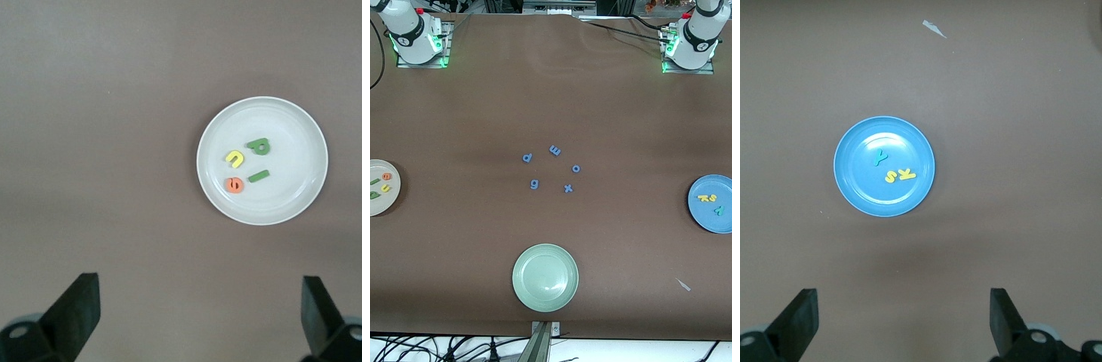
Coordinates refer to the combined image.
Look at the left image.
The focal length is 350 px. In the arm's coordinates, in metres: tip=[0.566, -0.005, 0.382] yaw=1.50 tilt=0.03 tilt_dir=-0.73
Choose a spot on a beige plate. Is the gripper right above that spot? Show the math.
Beige plate: pixel (295, 138)
Spot straight below the gripper: (221, 162)
Offset right in the image ~ 0.115 m
Offset up in the image ~ 0.036 m
Image right, in the arm's axes = (cos(yaw), sin(yaw)) = (cos(1.50), sin(1.50)) = (0.071, 0.997)
Image up, in the arm's axes = (-sin(yaw), cos(yaw)) = (-0.997, 0.071)
Move = offset right * image right + offset up * image up = 0.115 * (0.071, 0.997) + 0.036 * (-0.997, 0.071) = (-0.028, 0.117) m
Goal = tip + move = (0.566, -0.005) + (-0.028, 0.117) = (0.538, 0.112) m
Length of the move = sqrt((-0.028)**2 + 0.117**2) = 0.120 m
Lined up (within 0.02 m)? 0.120 >= 0.02, so no
